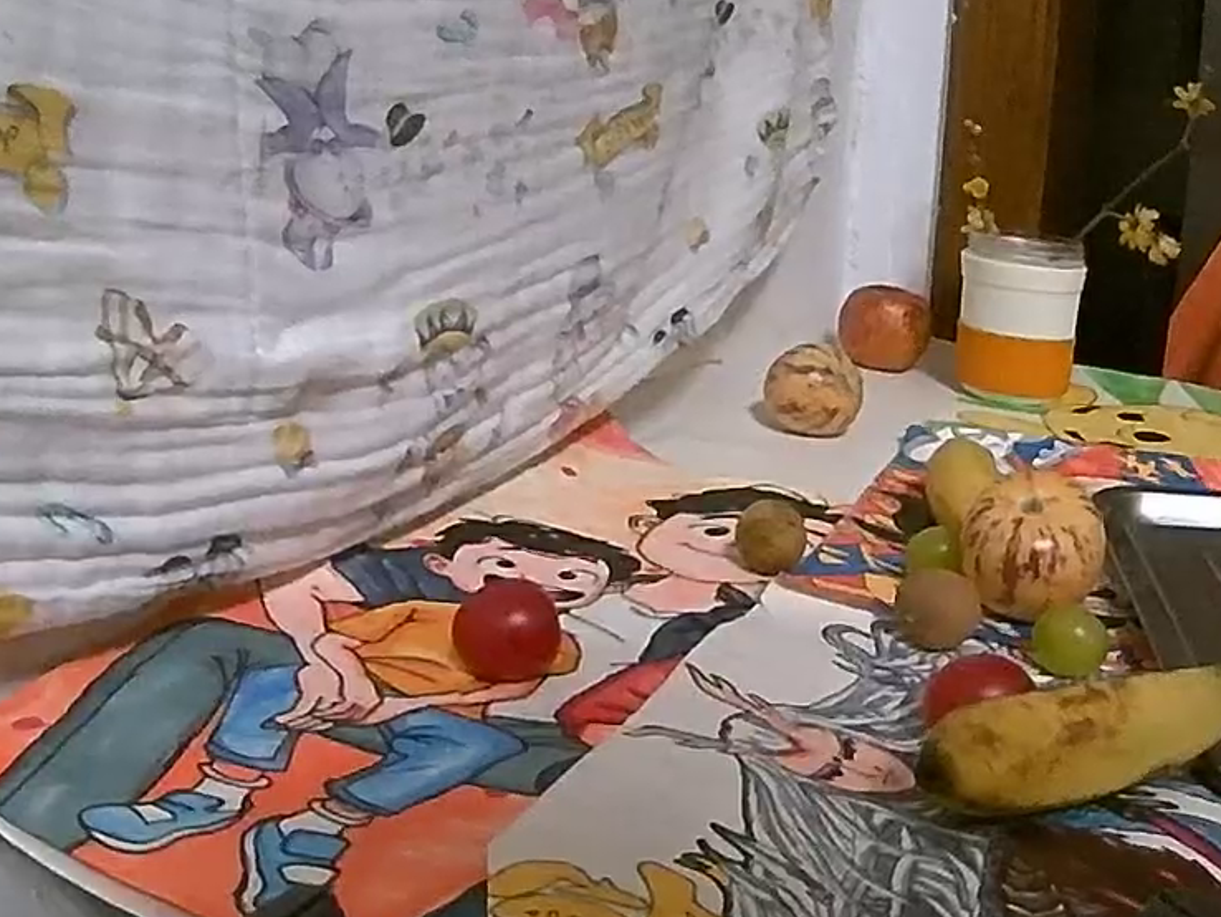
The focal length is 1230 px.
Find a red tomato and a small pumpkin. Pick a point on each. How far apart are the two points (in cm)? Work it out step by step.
Red tomato: at (503, 631), depth ≈ 35.5 cm
Small pumpkin: at (1028, 535), depth ≈ 41.2 cm
Gap in the image plane ≈ 17.1 cm
Depth gap = 41.2 − 35.5 = 5.7 cm
Distance = √(gap in the image plane² + depth gap²) = √(17.1² + 5.7²) = 18.0 cm
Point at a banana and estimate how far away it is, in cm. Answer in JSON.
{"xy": [1038, 752], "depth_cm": 29.5}
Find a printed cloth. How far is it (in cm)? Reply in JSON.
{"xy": [100, 27], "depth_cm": 24.9}
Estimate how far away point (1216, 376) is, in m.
1.03
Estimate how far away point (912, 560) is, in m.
0.45
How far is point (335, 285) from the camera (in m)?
0.35
